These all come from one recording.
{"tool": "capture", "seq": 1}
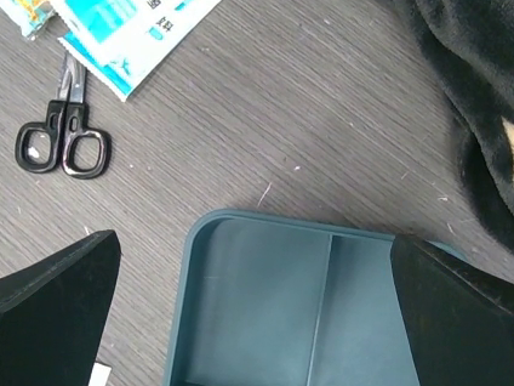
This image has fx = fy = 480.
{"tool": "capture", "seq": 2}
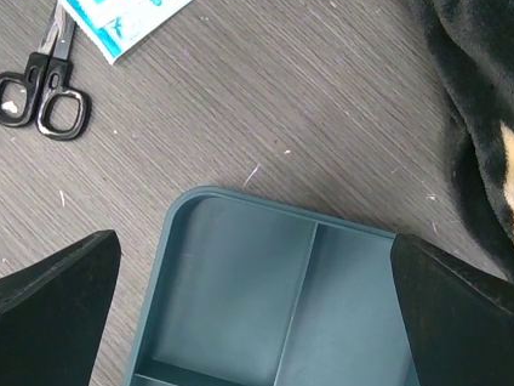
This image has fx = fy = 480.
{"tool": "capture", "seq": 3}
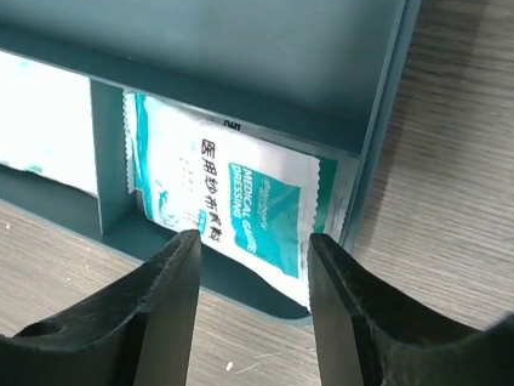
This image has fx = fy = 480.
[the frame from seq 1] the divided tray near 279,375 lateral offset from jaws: Right 1.3 centimetres
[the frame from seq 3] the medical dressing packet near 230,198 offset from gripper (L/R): Left 0.9 centimetres
